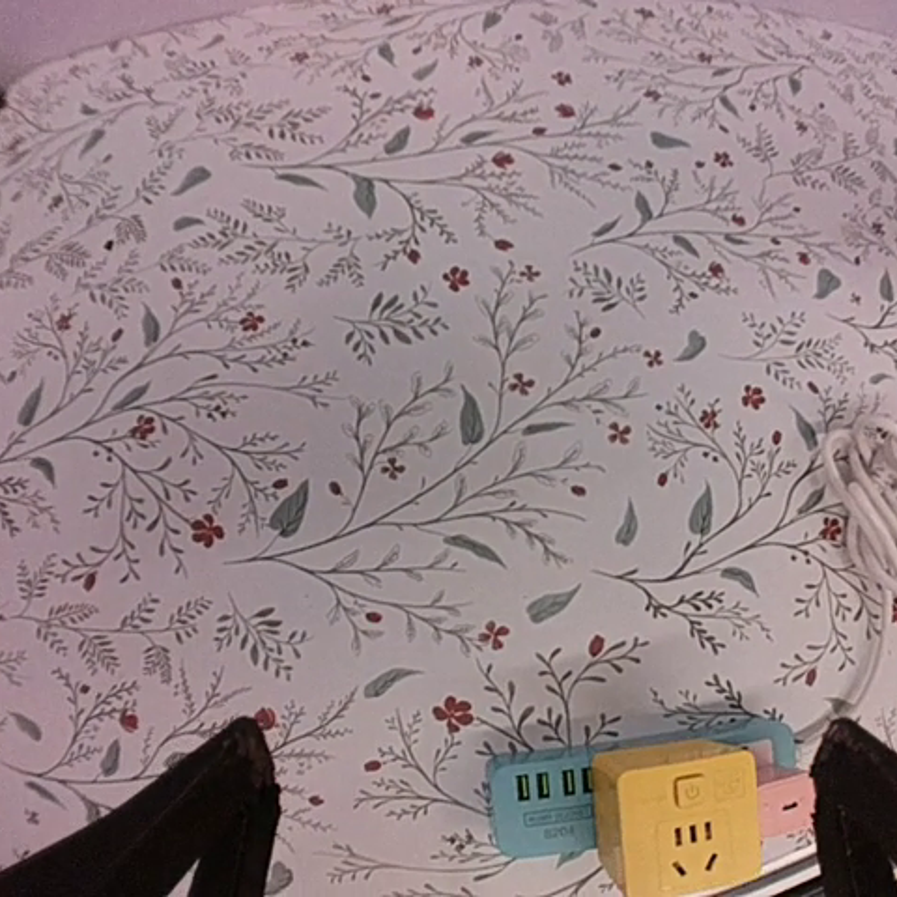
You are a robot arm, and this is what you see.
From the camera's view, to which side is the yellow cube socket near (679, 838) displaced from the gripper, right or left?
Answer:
Right.
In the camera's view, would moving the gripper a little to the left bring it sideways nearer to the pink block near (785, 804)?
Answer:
No.
